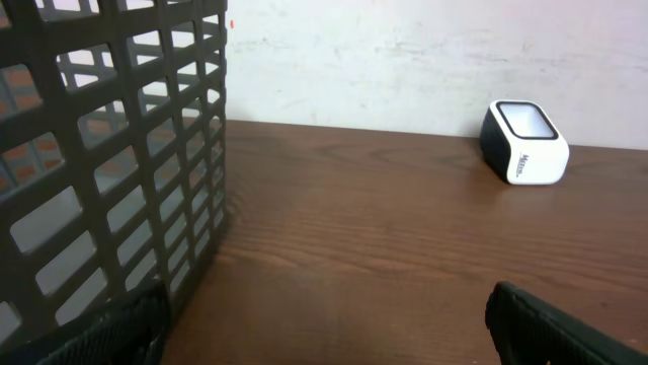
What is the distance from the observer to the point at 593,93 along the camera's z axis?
0.574 m

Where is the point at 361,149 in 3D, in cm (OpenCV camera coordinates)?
(5.9, -5.4, 53.7)

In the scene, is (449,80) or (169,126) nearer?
(169,126)

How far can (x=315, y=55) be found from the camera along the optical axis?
1.829 feet

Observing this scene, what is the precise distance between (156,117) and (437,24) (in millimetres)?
498

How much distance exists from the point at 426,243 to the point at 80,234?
12.16 inches

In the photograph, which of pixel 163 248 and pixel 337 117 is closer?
pixel 163 248

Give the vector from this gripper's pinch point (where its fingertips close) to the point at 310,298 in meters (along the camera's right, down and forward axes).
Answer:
(-0.013, 0.066, 0.189)

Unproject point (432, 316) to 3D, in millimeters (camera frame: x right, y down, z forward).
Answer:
(91, 113, 277)

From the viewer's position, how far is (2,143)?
0.322ft

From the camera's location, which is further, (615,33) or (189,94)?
(615,33)

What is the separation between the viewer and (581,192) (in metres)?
0.471

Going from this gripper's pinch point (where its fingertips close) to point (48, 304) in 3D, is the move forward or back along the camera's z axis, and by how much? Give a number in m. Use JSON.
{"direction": "forward", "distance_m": 0.030}

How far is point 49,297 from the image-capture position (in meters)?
0.125

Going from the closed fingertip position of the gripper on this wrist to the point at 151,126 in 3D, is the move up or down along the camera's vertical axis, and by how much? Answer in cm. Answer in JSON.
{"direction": "up", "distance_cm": 6.2}

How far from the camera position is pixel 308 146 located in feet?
1.741

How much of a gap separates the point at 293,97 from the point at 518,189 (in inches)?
15.57

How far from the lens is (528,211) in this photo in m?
0.420

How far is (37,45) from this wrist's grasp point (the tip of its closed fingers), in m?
0.119

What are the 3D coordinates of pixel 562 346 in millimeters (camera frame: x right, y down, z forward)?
(48, 33, 66)

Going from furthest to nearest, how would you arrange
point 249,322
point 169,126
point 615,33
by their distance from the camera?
1. point 615,33
2. point 249,322
3. point 169,126

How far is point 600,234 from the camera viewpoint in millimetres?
389

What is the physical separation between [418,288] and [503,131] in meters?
0.273

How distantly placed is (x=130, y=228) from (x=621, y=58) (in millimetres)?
735

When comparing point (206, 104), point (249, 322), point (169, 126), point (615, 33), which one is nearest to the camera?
point (169, 126)

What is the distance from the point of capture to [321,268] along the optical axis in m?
0.315

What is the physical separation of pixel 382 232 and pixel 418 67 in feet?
1.099
